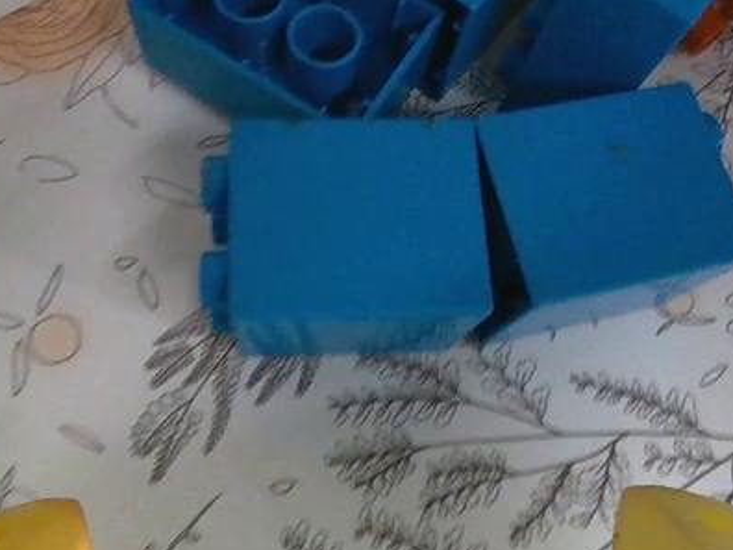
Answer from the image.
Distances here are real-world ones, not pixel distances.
The Euclidean distance from the point at (317, 382) to the point at (47, 337) measures 2 inches.
The distance separating the point at (102, 312) and the point at (108, 167) is roughly 1 inch.
The camera sees the point at (108, 167) at a depth of 5 inches.
Looking at the point at (602, 506) and the point at (572, 282), what sits nearer the lens is the point at (572, 282).
As the crow flies, the point at (395, 493) to the point at (572, 282) is 2 inches.
The z-distance from the camera to the point at (102, 312) is 5 inches.
The z-distance from the camera to the point at (395, 493) is 5 inches.
